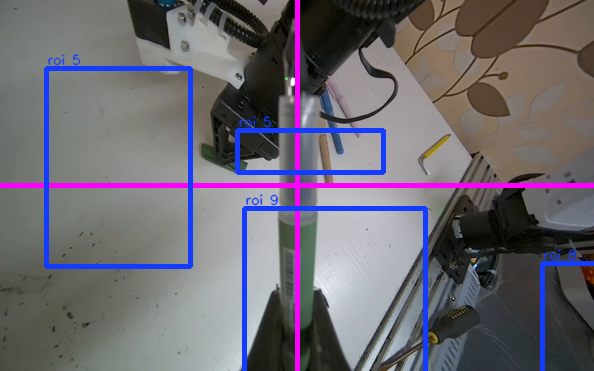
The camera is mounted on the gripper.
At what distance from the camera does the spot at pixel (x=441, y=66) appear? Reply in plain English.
The z-distance from the camera to the spot at pixel (x=441, y=66) is 0.576 metres.

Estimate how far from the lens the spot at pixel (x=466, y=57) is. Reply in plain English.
Seen from the camera, the spot at pixel (x=466, y=57) lies at a depth of 0.533 metres.

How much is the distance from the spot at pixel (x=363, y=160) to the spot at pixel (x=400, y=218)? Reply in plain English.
The direct distance between the spot at pixel (x=363, y=160) and the spot at pixel (x=400, y=218) works out to 0.115 metres.

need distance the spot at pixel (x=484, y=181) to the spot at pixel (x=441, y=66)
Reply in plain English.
The 3D distance between the spot at pixel (x=484, y=181) and the spot at pixel (x=441, y=66) comes to 0.316 metres.

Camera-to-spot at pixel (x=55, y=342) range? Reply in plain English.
The camera sees the spot at pixel (x=55, y=342) at a depth of 0.159 metres.

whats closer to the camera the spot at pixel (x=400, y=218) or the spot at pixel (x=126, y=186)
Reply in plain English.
Of the spot at pixel (x=400, y=218) and the spot at pixel (x=126, y=186), the camera is closer to the spot at pixel (x=126, y=186).

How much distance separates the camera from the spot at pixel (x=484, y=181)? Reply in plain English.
Along the camera's viewing axis, the spot at pixel (x=484, y=181) is 0.548 metres out.

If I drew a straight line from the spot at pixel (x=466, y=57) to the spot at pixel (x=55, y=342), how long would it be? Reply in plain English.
The 3D distance between the spot at pixel (x=466, y=57) and the spot at pixel (x=55, y=342) comes to 0.842 metres.

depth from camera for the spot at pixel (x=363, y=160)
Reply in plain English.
The spot at pixel (x=363, y=160) appears at a camera distance of 0.375 metres.

